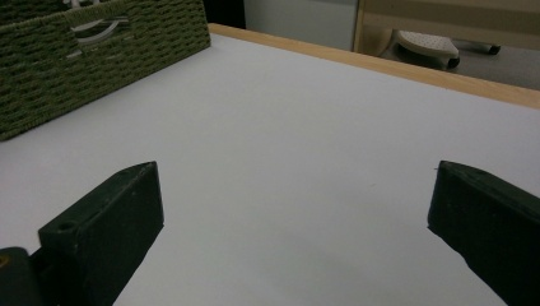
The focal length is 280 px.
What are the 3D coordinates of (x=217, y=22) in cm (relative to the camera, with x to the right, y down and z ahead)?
(-28.4, -70.8, 149.6)

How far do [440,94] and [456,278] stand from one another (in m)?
0.263

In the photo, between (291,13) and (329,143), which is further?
(291,13)

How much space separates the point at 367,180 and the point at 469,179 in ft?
0.651

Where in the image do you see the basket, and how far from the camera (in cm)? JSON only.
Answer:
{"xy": [96, 58], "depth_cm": 40.5}

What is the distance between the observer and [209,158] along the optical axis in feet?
1.015

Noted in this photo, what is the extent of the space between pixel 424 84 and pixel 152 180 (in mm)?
415

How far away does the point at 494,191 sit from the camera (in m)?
0.070

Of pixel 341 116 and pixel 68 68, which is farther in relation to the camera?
pixel 68 68

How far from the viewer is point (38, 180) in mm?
304

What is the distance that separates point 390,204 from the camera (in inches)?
9.72

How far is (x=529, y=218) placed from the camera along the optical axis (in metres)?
0.062

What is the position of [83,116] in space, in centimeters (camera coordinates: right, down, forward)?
(-26.7, -5.2, 39.5)

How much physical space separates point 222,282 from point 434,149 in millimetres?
251

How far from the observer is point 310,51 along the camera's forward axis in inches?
21.08

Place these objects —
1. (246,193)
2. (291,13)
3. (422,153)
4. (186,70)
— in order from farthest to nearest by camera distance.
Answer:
(291,13)
(186,70)
(422,153)
(246,193)

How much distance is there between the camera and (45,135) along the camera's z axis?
36.6 cm

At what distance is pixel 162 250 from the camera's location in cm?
23.0

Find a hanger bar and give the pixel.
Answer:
(103, 33)
